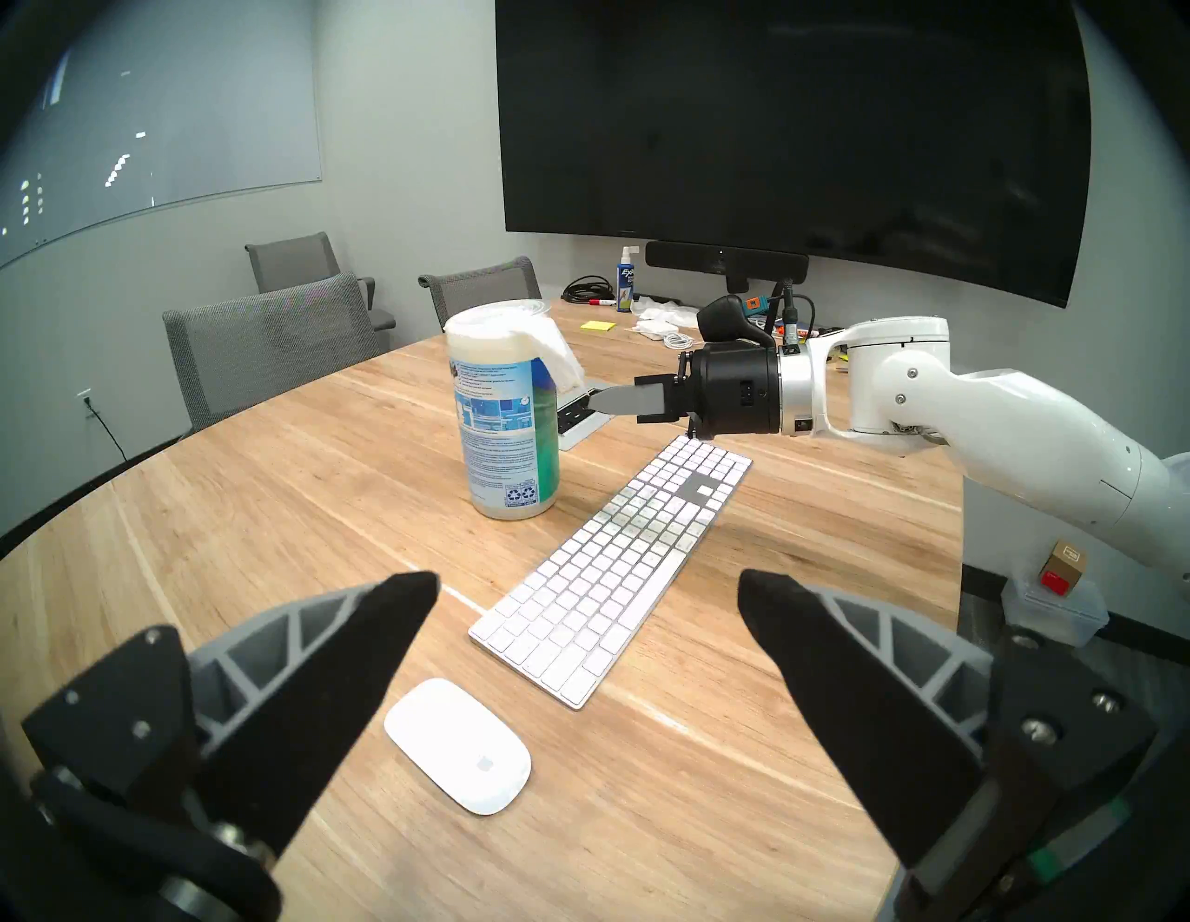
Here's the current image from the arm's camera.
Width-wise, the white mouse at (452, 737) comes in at 5.7 centimetres.
